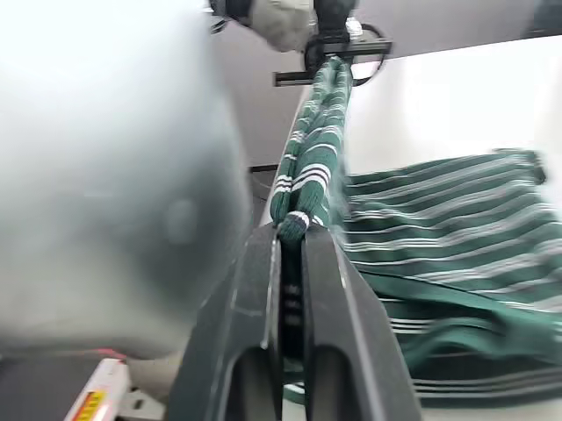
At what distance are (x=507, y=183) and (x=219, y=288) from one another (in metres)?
0.33

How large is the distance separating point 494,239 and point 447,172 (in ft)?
0.34

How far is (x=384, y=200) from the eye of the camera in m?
0.31

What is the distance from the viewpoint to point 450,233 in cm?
25.4

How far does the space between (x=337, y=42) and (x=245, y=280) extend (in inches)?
11.12

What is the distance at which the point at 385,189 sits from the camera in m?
0.32

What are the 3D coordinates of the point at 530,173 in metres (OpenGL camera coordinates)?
(0.263, 0.051, -0.282)

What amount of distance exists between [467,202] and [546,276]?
94 millimetres

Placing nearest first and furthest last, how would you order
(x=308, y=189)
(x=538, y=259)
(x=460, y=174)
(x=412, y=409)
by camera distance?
(x=412, y=409)
(x=308, y=189)
(x=538, y=259)
(x=460, y=174)

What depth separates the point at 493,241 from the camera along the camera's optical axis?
239mm

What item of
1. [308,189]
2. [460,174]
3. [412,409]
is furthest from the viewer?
[460,174]

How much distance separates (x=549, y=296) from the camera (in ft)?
0.64

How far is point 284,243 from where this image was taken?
7.5cm

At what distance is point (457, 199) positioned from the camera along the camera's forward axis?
0.919 feet

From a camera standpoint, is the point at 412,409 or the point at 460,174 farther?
the point at 460,174

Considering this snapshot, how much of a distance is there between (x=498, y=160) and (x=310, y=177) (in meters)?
0.32

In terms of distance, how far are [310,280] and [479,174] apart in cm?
32.5

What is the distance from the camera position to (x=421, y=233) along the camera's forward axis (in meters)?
0.26

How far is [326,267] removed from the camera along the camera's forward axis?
0.210ft

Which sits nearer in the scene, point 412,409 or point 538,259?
point 412,409

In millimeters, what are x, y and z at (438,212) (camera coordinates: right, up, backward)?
(159, 9, -275)

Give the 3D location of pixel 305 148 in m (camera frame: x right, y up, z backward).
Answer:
(0.009, 0.032, -0.118)

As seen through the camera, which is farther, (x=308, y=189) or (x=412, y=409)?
(x=308, y=189)
